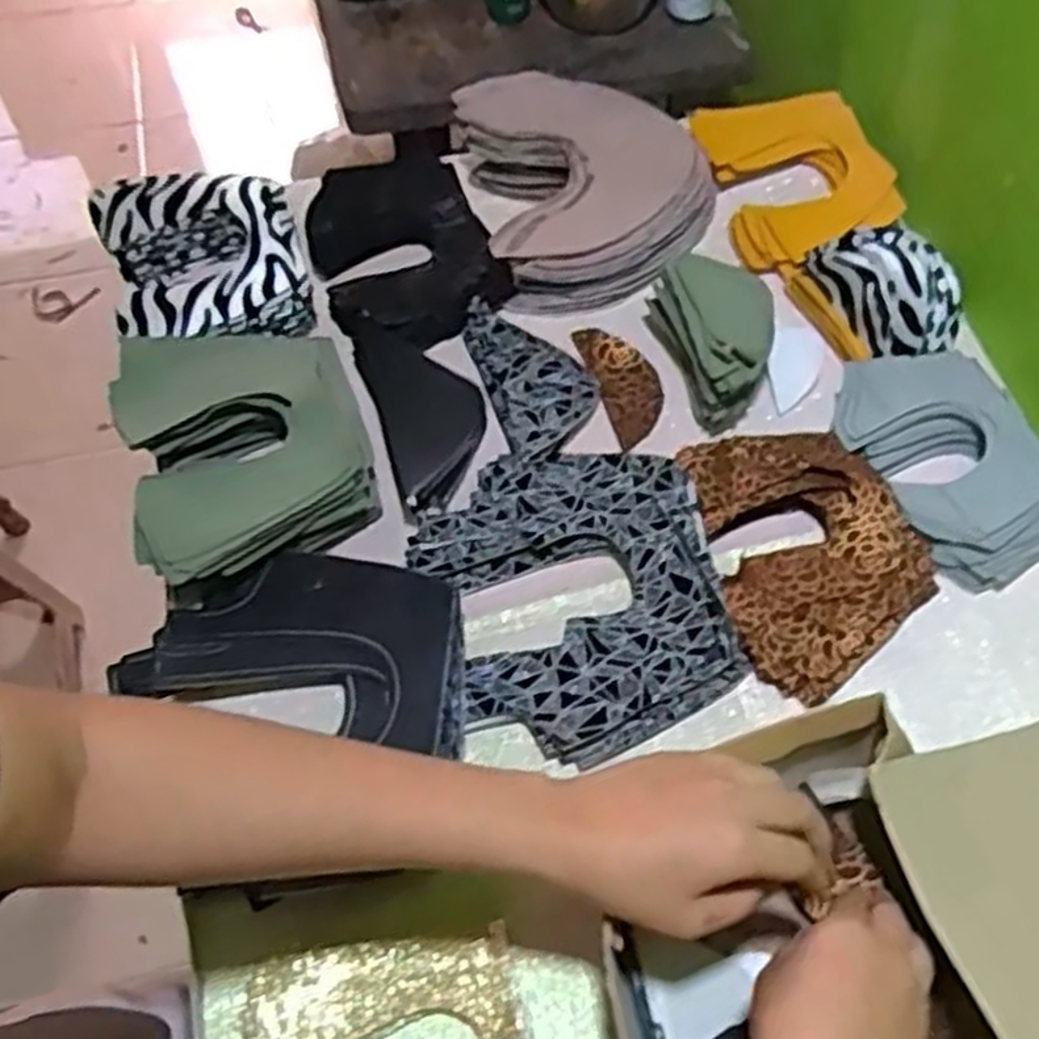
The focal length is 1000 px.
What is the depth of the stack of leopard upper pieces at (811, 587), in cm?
64.9
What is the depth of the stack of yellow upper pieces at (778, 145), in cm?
82.7
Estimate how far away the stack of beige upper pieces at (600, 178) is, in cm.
78.7
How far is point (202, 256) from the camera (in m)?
0.714
